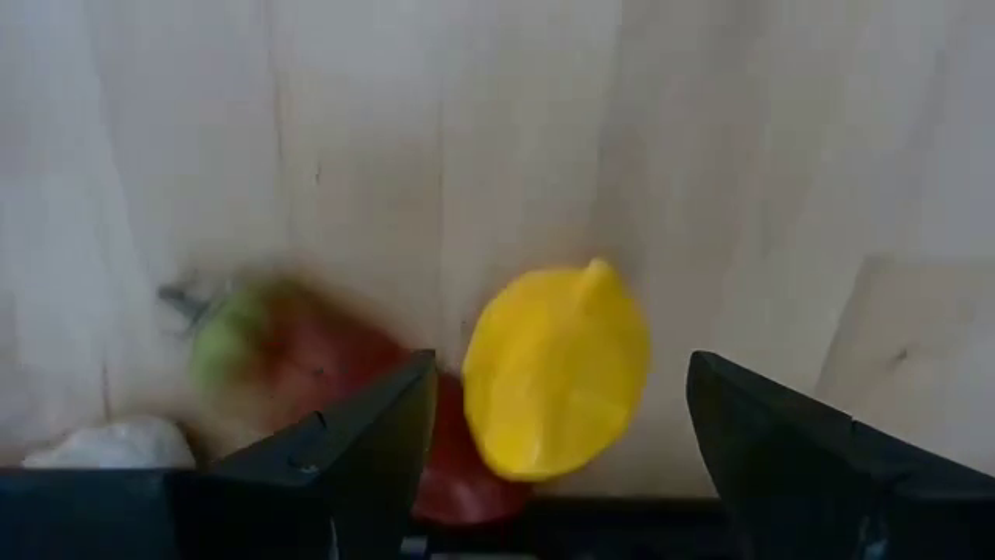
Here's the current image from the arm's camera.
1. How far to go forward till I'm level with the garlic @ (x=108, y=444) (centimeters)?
3.2
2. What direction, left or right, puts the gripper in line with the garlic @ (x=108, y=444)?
left
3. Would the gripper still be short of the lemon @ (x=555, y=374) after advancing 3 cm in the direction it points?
nope
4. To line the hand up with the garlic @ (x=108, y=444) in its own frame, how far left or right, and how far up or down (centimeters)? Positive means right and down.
[-13.3, 4.5]
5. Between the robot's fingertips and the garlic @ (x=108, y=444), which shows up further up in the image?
the robot's fingertips
